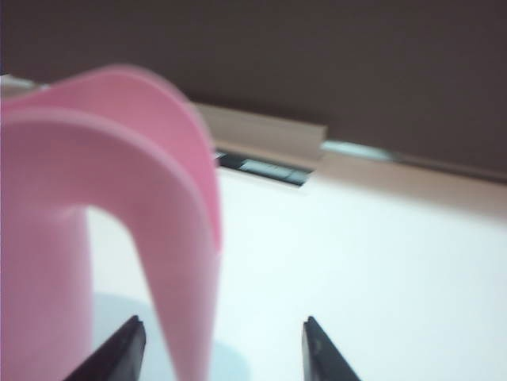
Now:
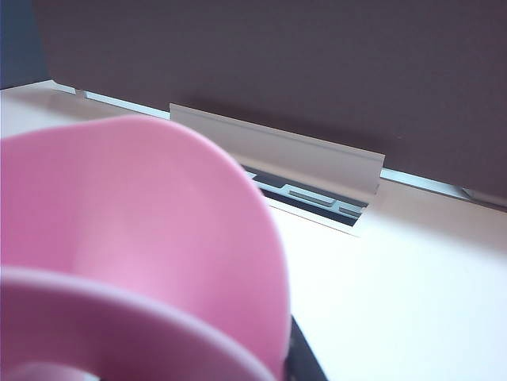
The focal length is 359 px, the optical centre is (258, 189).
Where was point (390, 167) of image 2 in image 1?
[333, 138]
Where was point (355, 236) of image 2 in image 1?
[302, 194]
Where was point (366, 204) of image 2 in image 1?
[312, 170]
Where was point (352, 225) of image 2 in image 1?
[299, 186]
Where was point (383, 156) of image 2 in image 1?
[325, 128]
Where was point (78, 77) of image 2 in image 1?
[37, 69]
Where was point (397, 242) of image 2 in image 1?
[336, 197]
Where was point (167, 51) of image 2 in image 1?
[126, 41]
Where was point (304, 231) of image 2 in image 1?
[259, 193]
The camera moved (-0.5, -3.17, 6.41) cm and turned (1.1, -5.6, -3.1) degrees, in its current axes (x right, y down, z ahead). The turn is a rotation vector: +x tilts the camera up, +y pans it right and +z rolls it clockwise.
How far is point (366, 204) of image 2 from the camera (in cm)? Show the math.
Match in image 1: (312, 170)
Lens distortion: small
Without the rotation = (312, 170) rotated by (-1.1, 5.6, 3.1) degrees = (349, 181)
Shift in y = 181 − 204 = -23 px
Pixels from centre = 181 − 189 = -8 px
Depth = (focal length × move down − pixels from centre × move ahead) / shift = (359 × (-3.17) − (-8) × 6.41) / (-23) = (-1138.03 − (-51.28)) / (-23) = -1086.75 / (-23) = 47.2 cm
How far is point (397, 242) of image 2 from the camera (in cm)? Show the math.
Match in image 1: (336, 197)
Lens distortion: small
Without the rotation = (336, 197) rotated by (-1.1, 5.6, 3.1) degrees = (373, 209)
Shift in y = 209 − 242 = -33 px
Pixels from centre = 209 − 189 = 20 px
Depth = (focal length × move down − pixels from centre × move ahead) / shift = (359 × (-3.17) − 20 × 6.41) / (-33) = (-1138.03 − 128.2) / (-33) = -1266.23 / (-33) = 38.4 cm
